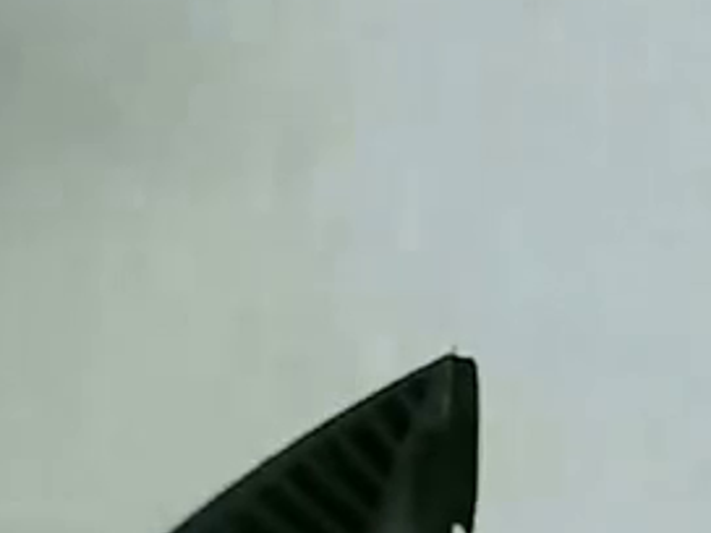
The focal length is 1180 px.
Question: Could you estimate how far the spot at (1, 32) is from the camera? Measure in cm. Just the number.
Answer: 20.6

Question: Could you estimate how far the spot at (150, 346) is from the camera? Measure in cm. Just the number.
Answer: 21.5

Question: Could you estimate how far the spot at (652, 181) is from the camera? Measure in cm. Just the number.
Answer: 22.6

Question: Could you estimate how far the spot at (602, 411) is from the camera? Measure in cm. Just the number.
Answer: 24.0

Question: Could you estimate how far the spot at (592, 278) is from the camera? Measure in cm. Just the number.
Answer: 23.0

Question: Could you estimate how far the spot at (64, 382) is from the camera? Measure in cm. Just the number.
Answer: 21.5

